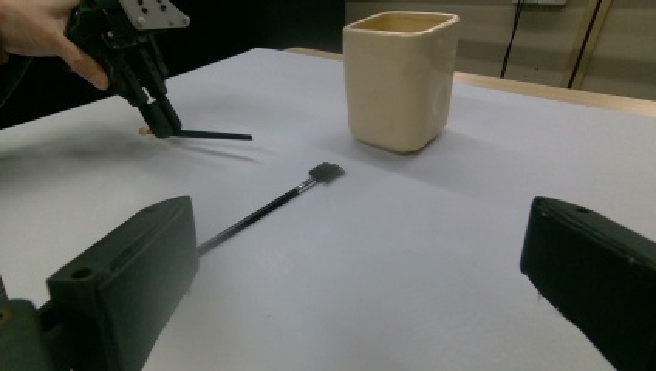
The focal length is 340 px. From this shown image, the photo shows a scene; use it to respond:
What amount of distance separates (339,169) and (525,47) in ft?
4.378

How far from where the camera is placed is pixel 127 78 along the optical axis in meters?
0.326

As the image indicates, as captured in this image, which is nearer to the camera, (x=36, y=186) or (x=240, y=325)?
(x=240, y=325)

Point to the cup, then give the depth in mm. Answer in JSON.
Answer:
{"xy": [398, 76], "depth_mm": 270}

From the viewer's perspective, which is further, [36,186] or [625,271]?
[36,186]

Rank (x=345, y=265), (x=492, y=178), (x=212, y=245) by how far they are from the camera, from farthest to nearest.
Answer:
(x=492, y=178) → (x=212, y=245) → (x=345, y=265)

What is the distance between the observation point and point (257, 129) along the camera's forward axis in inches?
15.53

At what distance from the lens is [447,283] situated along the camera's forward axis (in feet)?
0.659

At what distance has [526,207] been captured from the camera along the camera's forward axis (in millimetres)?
246

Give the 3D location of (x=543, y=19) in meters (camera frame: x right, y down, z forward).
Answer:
(0.783, -0.598, 1.205)

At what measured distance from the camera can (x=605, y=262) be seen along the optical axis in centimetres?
7.0

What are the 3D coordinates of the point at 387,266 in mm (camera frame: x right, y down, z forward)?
(38, 53, 215)

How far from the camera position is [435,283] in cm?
20.2

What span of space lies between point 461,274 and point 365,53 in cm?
18.8

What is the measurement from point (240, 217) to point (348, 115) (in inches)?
5.75

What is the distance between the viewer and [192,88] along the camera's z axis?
1.740ft

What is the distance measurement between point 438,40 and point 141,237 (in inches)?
10.48

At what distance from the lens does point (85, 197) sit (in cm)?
31.1
